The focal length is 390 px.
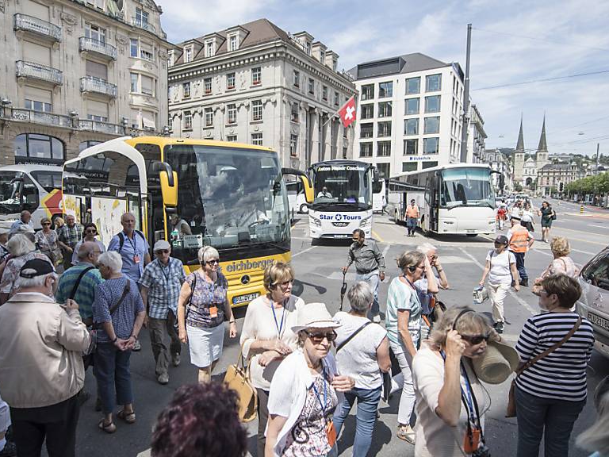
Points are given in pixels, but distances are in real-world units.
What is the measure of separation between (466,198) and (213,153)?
1351cm

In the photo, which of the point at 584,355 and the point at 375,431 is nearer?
the point at 584,355

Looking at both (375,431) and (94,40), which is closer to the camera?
(375,431)

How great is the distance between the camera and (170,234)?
6632 millimetres

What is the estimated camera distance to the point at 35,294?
2.80m

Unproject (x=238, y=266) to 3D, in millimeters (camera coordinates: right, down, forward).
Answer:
(-1195, 684, 7139)

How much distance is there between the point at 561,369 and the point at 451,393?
1.14 meters

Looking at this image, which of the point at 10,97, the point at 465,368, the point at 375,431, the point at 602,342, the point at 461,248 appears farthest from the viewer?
the point at 10,97

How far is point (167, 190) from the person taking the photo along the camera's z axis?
19.9 feet

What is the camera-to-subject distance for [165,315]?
5.04 m

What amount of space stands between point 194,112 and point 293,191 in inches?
938

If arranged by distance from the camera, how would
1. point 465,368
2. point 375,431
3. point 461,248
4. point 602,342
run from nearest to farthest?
1. point 465,368
2. point 375,431
3. point 602,342
4. point 461,248

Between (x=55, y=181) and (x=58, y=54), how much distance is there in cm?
1645

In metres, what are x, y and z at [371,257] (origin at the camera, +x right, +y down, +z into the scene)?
(1.08, 0.46, 6.16)

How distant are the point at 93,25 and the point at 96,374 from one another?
3836 cm

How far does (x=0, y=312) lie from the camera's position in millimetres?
2753

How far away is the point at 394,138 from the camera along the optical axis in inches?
2482

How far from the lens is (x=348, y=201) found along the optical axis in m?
16.6

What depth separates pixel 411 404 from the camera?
3.75 meters

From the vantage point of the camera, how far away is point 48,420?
285cm

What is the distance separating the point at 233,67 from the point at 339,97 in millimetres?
16480

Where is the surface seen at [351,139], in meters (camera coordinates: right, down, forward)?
(7.61, -14.24, 61.63)

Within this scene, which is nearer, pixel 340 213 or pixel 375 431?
pixel 375 431
